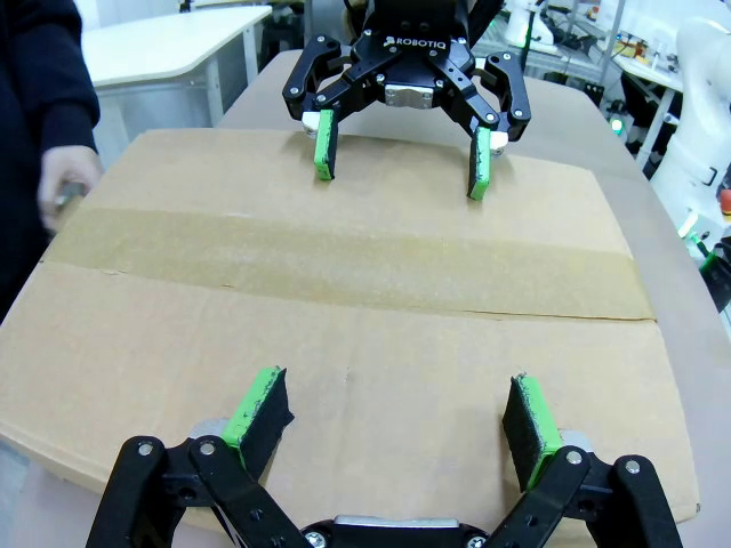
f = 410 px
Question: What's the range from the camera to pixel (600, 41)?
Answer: roughly 138 centimeters

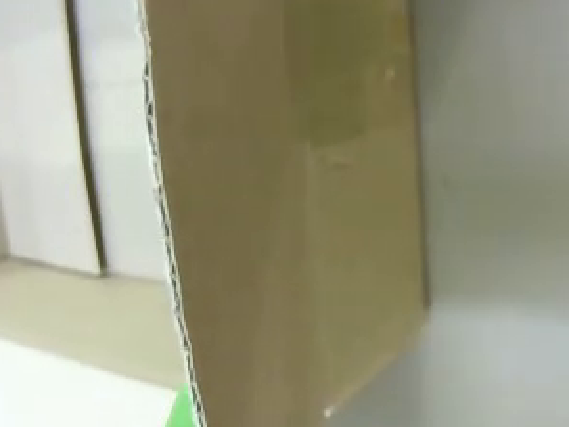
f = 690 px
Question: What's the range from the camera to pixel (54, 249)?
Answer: roughly 48 centimeters

